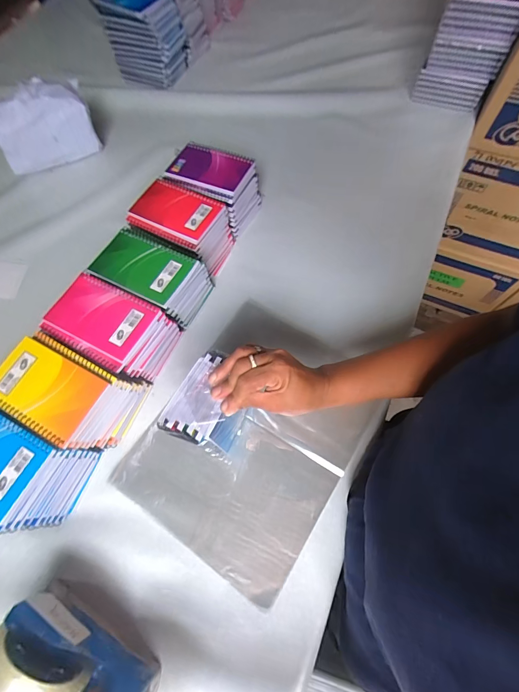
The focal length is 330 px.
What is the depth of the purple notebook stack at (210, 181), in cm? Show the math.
Edge pixels: (184, 147), (257, 210)
True span ≈ 17.2 cm
Apparent span = √((257 − 184)² + (210 − 147)²) = 96 px
Distance = focal length × true span ÷ apparent span = 330 × 17.2 ÷ 96 = 59.1 cm
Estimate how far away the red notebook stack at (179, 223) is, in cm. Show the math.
Edge pixels: (142, 193), (231, 251)
True span ≈ 17.4 cm
Apparent span = √((231 − 142)² + (251 − 193)²) = 106 px
Distance = focal length × true span ÷ apparent span = 330 × 17.4 ÷ 106 = 54.2 cm
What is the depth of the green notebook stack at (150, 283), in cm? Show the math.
Edge pixels: (107, 245), (204, 302)
True span ≈ 16.9 cm
Apparent span = √((204 − 107)² + (302 − 245)²) = 113 px
Distance = focal length × true span ÷ apparent span = 330 × 16.9 ÷ 113 = 49.4 cm
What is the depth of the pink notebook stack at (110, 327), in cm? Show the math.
Edge pixels: (59, 298), (167, 360)
True span ≈ 17.7 cm
Apparent span = √((167 − 59)² + (360 − 298)²) = 125 px
Distance = focal length × true span ÷ apparent span = 330 × 17.7 ÷ 125 = 46.7 cm
